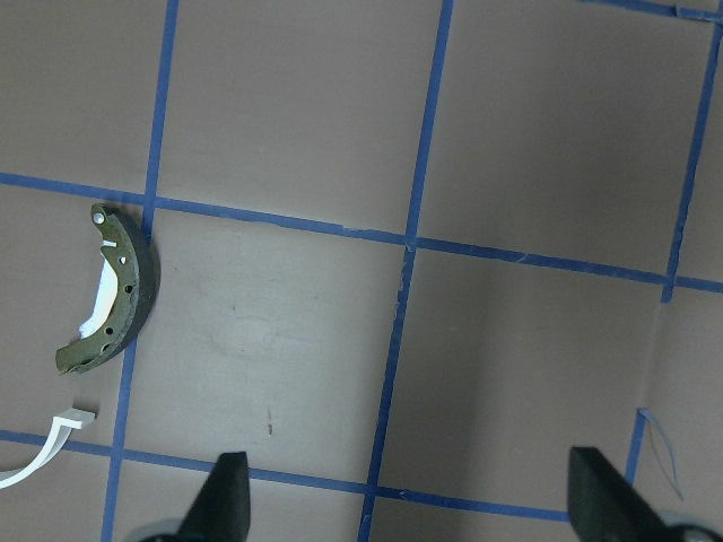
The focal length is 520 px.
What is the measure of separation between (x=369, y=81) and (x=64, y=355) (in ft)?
1.20

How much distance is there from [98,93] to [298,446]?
36.9 centimetres

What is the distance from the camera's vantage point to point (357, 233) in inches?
18.77

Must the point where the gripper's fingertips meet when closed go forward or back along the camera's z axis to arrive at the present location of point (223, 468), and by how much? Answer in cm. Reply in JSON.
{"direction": "back", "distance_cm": 2.6}

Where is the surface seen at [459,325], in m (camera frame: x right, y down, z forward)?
(0.087, 0.049, 0.484)

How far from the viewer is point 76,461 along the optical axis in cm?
49.1

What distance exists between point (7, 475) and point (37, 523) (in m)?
0.06

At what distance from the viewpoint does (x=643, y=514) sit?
111mm

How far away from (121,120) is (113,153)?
0.03 m

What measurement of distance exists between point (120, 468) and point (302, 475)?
171 millimetres

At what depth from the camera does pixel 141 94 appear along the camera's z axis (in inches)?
18.36

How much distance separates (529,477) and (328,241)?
292 mm

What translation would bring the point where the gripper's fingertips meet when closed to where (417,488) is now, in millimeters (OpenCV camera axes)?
(38, 146, 335)

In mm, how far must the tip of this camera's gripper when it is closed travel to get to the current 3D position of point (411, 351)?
327

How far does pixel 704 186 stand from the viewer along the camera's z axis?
18.72 inches

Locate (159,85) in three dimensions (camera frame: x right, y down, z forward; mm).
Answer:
(-182, -167, 466)

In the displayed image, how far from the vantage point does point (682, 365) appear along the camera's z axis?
1.600 feet

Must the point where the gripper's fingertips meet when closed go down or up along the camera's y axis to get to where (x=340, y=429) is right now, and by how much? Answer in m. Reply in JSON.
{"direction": "down", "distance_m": 0.089}

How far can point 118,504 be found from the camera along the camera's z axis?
495 millimetres

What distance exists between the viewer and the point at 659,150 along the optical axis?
47.3 centimetres

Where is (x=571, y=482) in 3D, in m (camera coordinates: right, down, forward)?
(0.057, 0.057, 0.143)

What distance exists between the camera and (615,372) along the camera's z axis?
1.600ft
